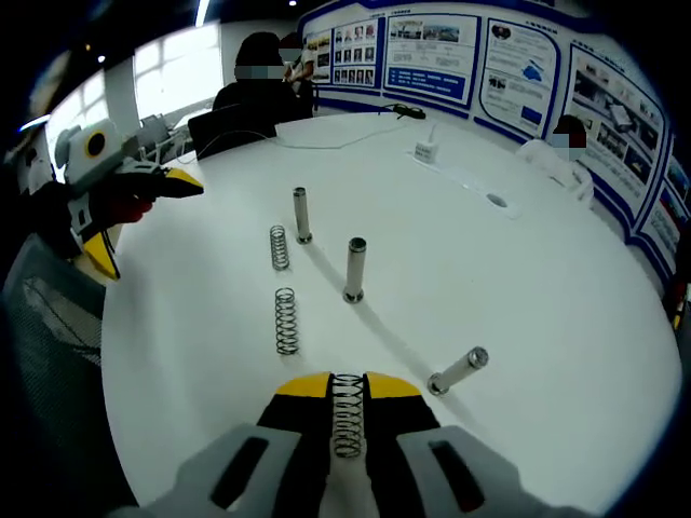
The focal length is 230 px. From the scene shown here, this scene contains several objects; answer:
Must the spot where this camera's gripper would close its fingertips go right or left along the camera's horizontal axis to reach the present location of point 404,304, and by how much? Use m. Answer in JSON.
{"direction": "right", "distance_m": 0.041}

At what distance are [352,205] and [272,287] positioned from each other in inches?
5.89

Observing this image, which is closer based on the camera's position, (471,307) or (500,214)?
(471,307)

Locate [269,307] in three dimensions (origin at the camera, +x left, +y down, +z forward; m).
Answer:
(0.066, 0.033, 0.177)

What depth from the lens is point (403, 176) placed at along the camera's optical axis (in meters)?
0.350

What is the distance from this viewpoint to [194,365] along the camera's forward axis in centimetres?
13.5

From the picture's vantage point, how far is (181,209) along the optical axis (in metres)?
0.281

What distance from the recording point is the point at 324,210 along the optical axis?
270 mm

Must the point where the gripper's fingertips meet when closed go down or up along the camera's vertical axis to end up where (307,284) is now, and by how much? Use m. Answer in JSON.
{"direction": "up", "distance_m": 0.047}

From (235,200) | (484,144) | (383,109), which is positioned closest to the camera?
(235,200)

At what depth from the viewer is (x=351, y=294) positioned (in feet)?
0.582

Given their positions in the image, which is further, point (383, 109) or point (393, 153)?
point (383, 109)

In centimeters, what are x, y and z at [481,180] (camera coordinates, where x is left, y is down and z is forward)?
(-26.6, -17.5, 38.0)

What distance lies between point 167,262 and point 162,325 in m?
0.088

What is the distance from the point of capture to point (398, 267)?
21.2cm

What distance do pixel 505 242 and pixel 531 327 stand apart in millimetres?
129

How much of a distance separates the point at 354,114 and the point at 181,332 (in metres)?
0.901

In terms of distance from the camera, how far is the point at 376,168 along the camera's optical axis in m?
0.366

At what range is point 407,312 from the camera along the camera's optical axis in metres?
0.178

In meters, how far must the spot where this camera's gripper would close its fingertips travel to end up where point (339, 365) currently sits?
0.025

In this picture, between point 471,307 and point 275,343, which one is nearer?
point 275,343

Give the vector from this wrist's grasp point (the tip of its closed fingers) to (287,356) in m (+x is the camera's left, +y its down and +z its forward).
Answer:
(0.048, 0.002, 0.024)

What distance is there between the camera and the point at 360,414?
0.124 m

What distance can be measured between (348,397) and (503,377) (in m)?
0.124

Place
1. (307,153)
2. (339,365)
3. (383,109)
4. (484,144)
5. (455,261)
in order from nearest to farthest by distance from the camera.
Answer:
(339,365) < (455,261) < (307,153) < (484,144) < (383,109)

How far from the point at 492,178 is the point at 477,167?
5.1 centimetres

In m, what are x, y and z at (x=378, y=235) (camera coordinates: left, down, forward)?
(-0.031, -0.034, 0.241)
